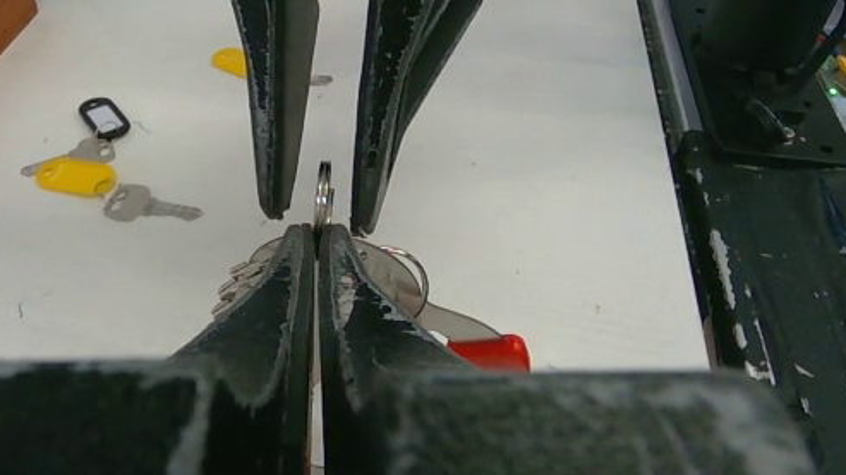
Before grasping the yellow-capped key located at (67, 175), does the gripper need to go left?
Yes.
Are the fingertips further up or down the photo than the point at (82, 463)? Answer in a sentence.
In the photo, the fingertips appear further up.
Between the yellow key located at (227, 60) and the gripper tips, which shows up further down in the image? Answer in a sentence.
The gripper tips are further down in the image.
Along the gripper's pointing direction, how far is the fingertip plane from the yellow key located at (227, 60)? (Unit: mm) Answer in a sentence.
Along the tool axis, the yellow key located at (227, 60) sits beyond the tool tip by 257 mm.
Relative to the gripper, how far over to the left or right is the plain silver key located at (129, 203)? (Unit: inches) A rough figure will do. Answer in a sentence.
The lateral move that lines the hand up with the plain silver key located at (129, 203) is 4 in to the left.
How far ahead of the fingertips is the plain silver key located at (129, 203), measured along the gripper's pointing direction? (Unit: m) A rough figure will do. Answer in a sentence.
For the fingertips to be even with the plain silver key located at (129, 203), the arm must advance 0.13 m.
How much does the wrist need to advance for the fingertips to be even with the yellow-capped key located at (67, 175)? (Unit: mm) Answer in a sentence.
In the pointing direction, the distance still to close between the jaws and the yellow-capped key located at (67, 175) is 149 mm.
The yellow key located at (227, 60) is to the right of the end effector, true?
No.
